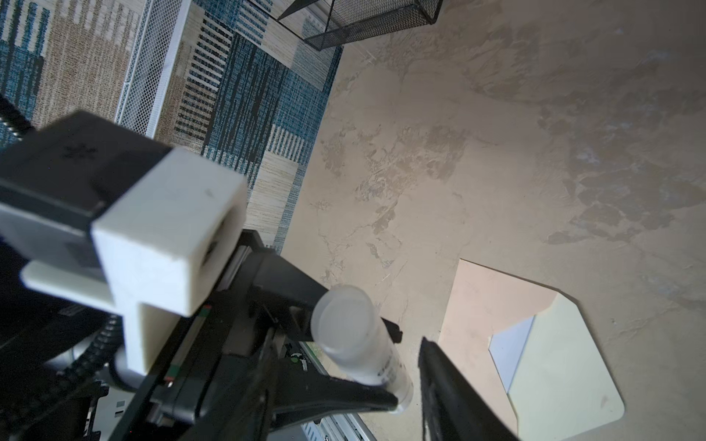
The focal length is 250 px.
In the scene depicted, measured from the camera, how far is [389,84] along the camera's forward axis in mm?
521

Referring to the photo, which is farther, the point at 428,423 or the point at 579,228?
the point at 579,228

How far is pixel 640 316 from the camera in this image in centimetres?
22.9

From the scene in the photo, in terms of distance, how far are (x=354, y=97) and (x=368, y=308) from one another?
0.590 metres

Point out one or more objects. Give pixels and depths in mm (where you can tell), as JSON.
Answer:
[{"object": "tube", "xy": [352, 332]}, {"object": "envelope", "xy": [492, 301], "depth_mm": 314}]

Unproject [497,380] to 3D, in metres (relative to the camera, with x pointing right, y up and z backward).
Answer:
(0.178, -0.183, -0.297)

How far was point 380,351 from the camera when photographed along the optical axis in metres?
0.098

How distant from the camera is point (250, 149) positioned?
663 millimetres

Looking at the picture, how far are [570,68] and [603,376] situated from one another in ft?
1.044

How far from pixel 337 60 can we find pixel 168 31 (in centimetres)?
41.7

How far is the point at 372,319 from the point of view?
3.65 inches

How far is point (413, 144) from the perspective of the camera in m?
0.448

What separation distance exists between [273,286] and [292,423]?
0.056m

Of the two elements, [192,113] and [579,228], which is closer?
[579,228]

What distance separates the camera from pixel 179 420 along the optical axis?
0.091 m

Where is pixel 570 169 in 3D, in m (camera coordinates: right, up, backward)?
(0.252, 0.051, -0.283)

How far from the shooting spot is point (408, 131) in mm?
460

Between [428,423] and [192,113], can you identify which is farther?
[192,113]
